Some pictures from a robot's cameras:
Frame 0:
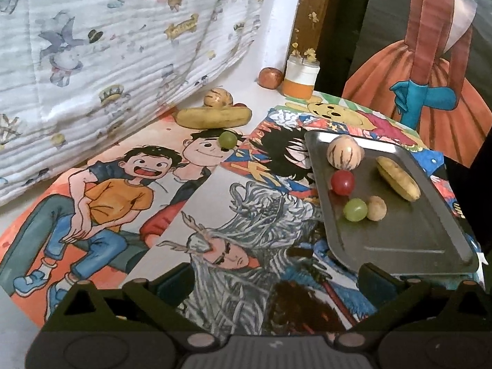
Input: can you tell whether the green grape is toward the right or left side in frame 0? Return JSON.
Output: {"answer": "right"}
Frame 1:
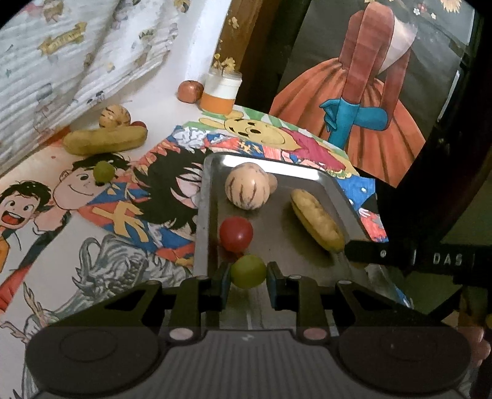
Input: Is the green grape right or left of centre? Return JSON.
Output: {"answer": "left"}
